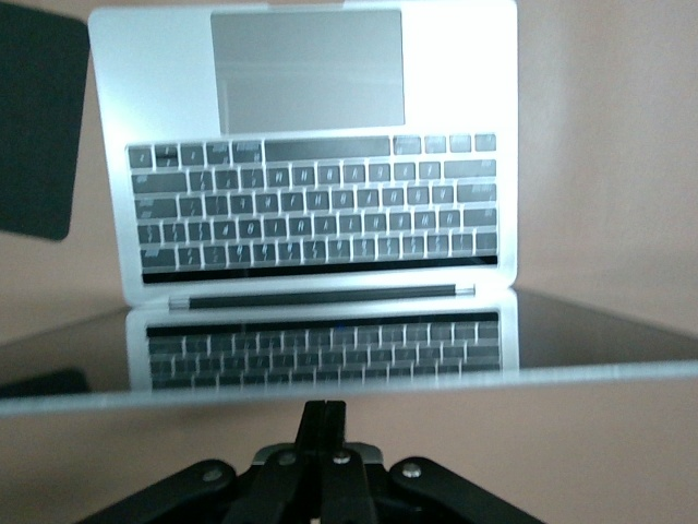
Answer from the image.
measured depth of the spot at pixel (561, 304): 0.338 m
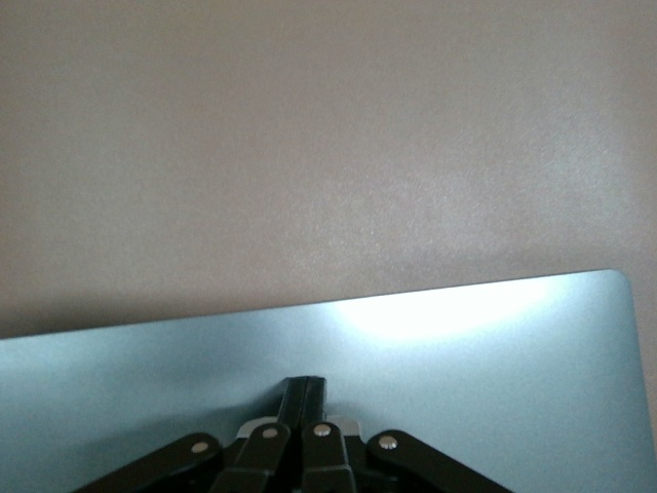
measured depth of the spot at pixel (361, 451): 0.115 m
